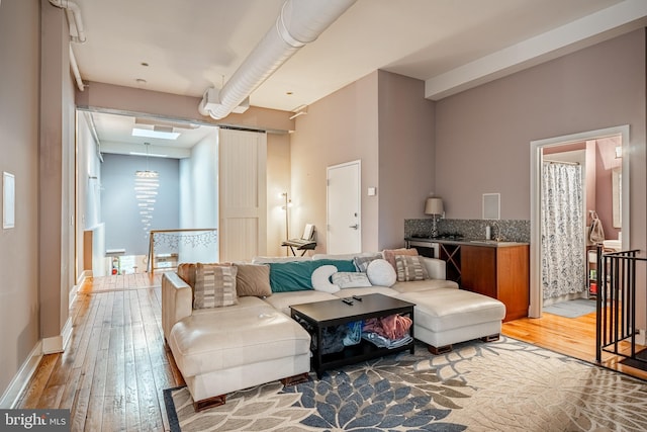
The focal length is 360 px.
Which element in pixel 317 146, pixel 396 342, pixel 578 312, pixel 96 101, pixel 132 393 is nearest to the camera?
pixel 132 393

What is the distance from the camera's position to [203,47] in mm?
4570

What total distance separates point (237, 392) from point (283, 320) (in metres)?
0.60

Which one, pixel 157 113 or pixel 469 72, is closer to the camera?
pixel 469 72

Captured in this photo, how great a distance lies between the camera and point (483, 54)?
4793mm

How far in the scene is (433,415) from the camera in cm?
230

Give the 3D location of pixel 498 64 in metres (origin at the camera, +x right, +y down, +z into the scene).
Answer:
(2.30, -1.99, 4.71)

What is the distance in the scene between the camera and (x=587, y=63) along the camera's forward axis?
4.05m

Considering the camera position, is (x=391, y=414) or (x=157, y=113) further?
(x=157, y=113)

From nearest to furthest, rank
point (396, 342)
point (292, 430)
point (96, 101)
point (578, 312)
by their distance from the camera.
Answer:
point (292, 430) < point (396, 342) < point (578, 312) < point (96, 101)

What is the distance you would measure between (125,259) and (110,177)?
99.6 inches

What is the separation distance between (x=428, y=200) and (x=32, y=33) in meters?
5.05

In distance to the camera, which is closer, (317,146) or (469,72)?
(469,72)

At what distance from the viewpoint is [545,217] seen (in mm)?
5168

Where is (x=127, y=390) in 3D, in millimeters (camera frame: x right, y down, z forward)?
(-1440, 1280, 2648)

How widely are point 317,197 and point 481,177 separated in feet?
9.82

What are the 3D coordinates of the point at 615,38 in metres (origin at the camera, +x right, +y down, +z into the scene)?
(3.10, -1.88, 3.82)

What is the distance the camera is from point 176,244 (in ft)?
26.6

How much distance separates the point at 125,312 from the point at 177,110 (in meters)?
3.50

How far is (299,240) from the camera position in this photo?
7184 mm

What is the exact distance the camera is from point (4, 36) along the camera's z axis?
241 cm

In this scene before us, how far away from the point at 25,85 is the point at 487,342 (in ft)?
15.5

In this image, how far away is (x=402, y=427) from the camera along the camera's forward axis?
217 centimetres
